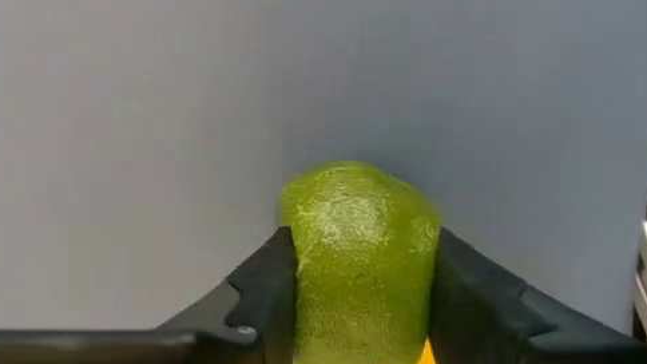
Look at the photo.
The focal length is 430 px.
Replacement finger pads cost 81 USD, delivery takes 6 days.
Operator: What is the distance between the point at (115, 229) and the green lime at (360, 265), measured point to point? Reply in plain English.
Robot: The real-world distance between the point at (115, 229) and the green lime at (360, 265) is approximately 3.1 in.
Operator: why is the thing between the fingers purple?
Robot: It isn't purple, it's green.
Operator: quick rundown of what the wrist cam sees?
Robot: A rounded green item that looks like a lime or similar fruit sits between two dark gripper fingers. Behind it is a mostly plain grey surface. There's a small orange patch by the right finger and part of a light-coloured object at the right edge.
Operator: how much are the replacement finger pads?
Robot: They cost 81 USD.
